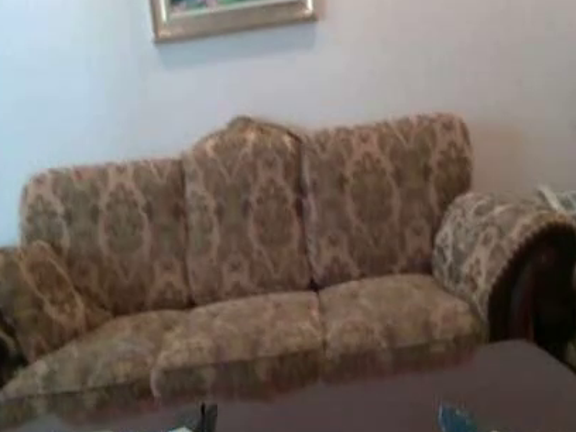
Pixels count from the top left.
the surface at (85, 164) distance from viewpoint = 2.08 metres
farther from viewpoint the surface at (51, 397) vs the surface at (105, 27) = the surface at (105, 27)
3D distance between the surface at (267, 240) and the surface at (379, 10) = 1.00 metres
the surface at (497, 136) observed depth = 2.26 metres
the surface at (379, 10) depth value = 2.23 metres
the surface at (267, 240) depth from viewpoint = 1.97 metres
